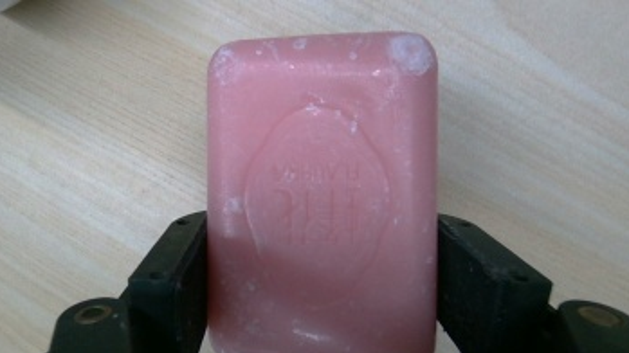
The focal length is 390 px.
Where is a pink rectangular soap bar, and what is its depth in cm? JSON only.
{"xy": [323, 99], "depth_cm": 7.8}
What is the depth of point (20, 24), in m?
0.158
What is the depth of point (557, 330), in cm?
6.5
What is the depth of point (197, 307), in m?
0.080
